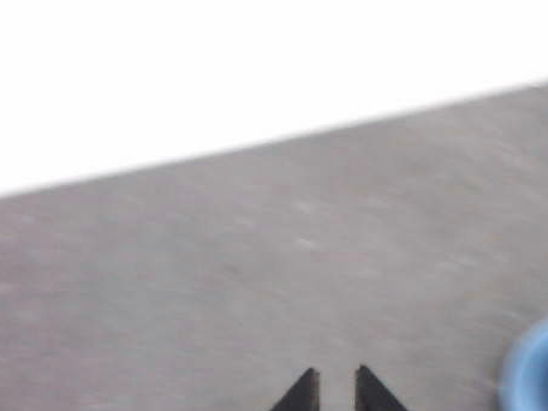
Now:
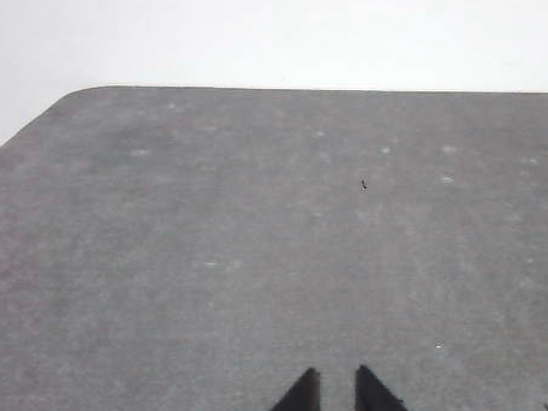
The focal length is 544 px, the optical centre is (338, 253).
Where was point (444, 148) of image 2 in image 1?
[299, 210]
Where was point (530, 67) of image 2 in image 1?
[363, 104]
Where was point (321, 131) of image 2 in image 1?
[181, 217]
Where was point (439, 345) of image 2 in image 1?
out of view
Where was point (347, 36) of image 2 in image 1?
[186, 112]
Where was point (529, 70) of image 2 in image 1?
[363, 107]
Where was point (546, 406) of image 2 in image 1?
out of view
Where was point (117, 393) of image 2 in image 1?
out of view
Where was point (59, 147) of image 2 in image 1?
out of view
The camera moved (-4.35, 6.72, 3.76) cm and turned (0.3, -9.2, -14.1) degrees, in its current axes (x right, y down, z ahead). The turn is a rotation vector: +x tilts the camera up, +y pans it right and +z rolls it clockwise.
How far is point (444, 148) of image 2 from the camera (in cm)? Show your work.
Same point in image 1: (299, 210)
Lens distortion: small
Without the rotation = (299, 210) rotated by (-0.3, 9.2, 14.1) degrees = (397, 215)
Parallax in y = 215 - 148 = 67 px
Pixels from centre = 215 - 253 = -38 px
Depth = (focal length × move down - pixels from centre × move ahead) / parallax = (544 × 6.72 - (-38) × 3.76) / 67 = (3655.68 - (-142.88)) / 67 = 3798.56 / 67 = 56.7 cm
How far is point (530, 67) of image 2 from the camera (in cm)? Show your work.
Same point in image 1: (363, 104)
Lens distortion: small
Without the rotation = (363, 104) rotated by (-0.3, 9.2, 14.1) degrees = (487, 125)
Parallax in y = 125 - 67 = 58 px
Pixels from centre = 125 - 253 = -128 px
Depth = (focal length × move down - pixels from centre × move ahead) / parallax = (544 × 6.72 - (-128) × 3.76) / 58 = (3655.68 - (-481.28)) / 58 = 4136.96 / 58 = 71.3 cm
